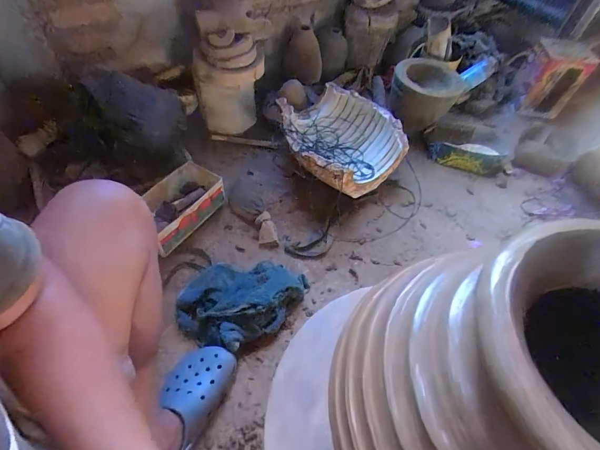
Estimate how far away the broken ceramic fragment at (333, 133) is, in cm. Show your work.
Opposite edges: (276, 99), (394, 169)
Real size ≈ 39.8 cm
Size in pixels = √((394 − 276)² + (169 − 99)²) = 137 px
Focal length ≈ 340 px
Depth = focal length × real size / size in pixels = 340 × 39.8 / 137 = 98.8 cm
